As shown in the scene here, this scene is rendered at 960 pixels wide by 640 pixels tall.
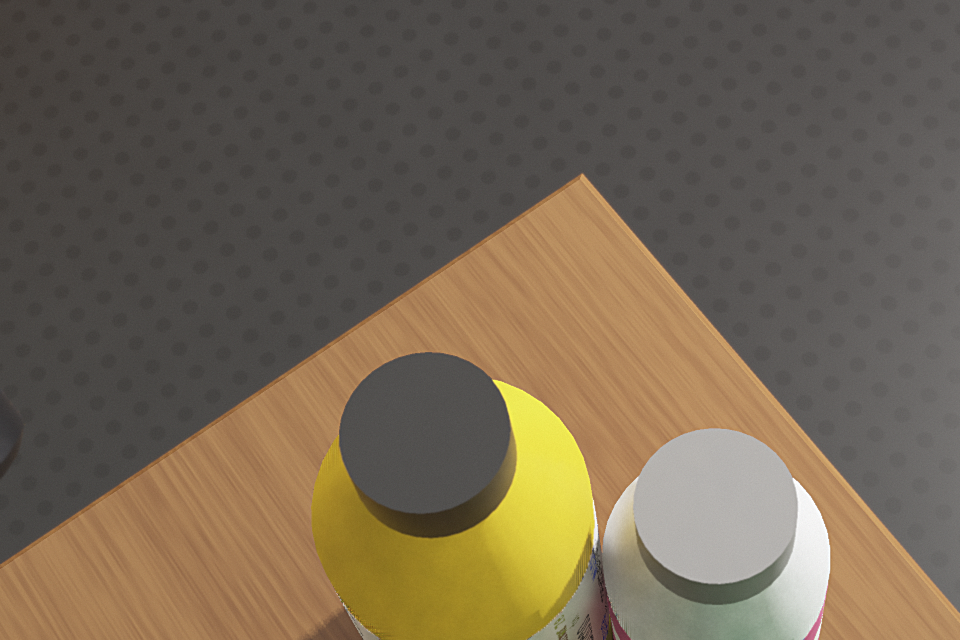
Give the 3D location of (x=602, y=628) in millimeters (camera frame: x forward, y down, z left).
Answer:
(425, 66, -26)

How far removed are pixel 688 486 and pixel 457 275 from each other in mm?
141

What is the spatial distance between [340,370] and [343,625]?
6.4 centimetres

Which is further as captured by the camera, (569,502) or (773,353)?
(773,353)

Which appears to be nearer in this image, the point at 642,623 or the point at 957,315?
the point at 642,623

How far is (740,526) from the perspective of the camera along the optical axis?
1.187ft

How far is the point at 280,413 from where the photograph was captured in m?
0.483

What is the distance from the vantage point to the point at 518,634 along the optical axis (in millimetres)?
373

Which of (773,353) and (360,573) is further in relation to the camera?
(773,353)

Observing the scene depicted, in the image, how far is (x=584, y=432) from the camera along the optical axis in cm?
47.3

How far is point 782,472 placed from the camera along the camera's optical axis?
0.365 metres

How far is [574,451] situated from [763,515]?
0.126 ft

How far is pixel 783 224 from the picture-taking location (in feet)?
4.219

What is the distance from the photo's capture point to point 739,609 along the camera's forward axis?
37.1cm

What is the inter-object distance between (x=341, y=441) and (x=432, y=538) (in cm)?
2.4

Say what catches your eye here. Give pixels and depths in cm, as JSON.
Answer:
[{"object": "bottle", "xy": [715, 546], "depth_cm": 36.1}]

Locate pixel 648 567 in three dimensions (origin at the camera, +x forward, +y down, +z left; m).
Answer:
(0.372, 0.046, -0.031)

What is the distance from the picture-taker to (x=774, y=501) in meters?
0.363
